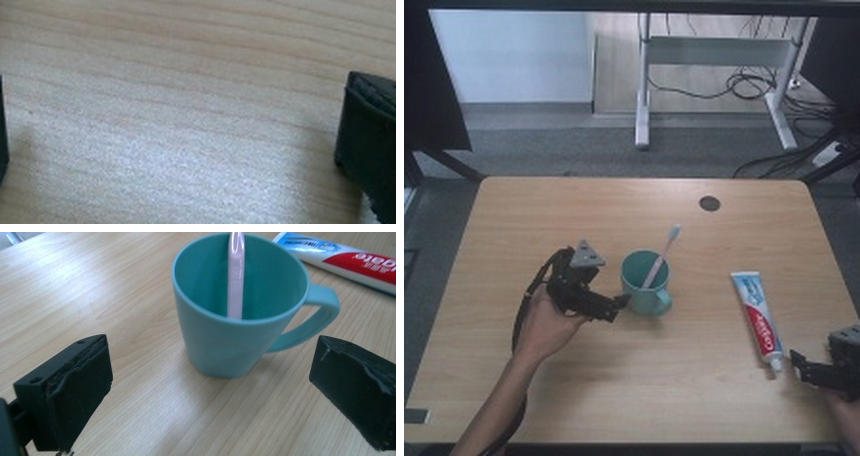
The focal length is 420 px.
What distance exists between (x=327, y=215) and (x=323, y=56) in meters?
0.044

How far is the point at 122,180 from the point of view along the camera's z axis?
104 millimetres

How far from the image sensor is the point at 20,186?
100 mm

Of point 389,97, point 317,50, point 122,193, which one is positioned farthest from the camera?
point 317,50

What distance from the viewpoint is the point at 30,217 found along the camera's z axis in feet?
0.320

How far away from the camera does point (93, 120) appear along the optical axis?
108 mm

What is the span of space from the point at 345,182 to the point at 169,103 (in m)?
0.048

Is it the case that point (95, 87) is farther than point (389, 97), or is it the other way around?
point (95, 87)

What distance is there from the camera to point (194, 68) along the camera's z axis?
118 mm

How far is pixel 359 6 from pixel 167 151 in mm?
75

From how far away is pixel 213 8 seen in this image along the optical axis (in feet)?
0.414

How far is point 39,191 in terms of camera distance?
100 millimetres

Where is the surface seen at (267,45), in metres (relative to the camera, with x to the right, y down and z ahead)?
(0.020, -0.019, 0.124)

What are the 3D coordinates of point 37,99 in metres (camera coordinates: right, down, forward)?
(-0.043, -0.003, 0.108)

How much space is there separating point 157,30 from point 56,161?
4.7 cm

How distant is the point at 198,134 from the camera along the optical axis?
111 mm

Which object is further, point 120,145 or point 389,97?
point 120,145

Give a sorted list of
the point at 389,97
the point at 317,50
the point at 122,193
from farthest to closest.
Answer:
1. the point at 317,50
2. the point at 122,193
3. the point at 389,97

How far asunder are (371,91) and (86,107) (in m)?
0.067

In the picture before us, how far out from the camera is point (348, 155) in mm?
93

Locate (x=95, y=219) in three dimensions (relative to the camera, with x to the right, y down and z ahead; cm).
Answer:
(-2.4, 2.5, 10.0)

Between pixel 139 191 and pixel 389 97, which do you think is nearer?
pixel 389 97
